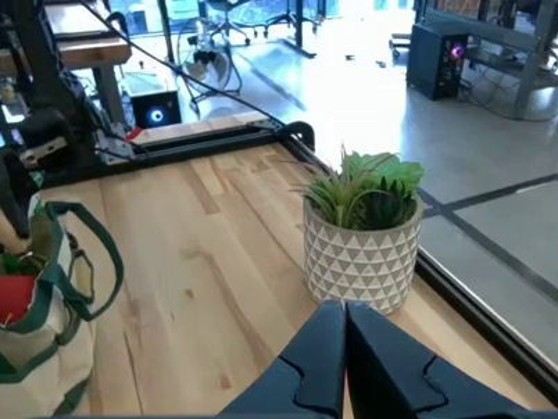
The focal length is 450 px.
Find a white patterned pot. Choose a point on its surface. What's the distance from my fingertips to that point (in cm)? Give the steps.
Where the fingertips would meet: pixel (352, 322), depth ≈ 10.9 cm
White patterned pot: pixel (358, 261), depth ≈ 46.5 cm
Ahead = object depth − fingertip depth = 46.5 − 10.9 = 35.6 cm
Right of the fingertips ≈ 4.1 cm
Down from the fingertips ≈ -0.2 cm
Straight-line distance = √(ahead² + right² + down²) = √(35.6² + 4.1² + (-0.2)²) = 35.8 cm
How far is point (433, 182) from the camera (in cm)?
251.5
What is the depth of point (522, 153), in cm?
280.4
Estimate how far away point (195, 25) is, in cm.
372.3
